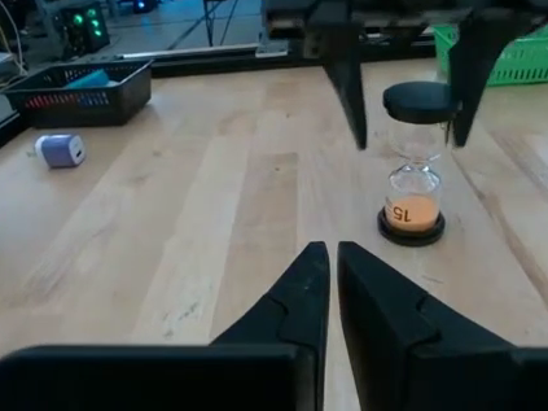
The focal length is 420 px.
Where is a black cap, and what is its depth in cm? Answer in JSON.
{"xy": [417, 100], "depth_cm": 24.2}
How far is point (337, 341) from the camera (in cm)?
21.9
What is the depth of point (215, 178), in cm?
37.4
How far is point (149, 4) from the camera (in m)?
4.449
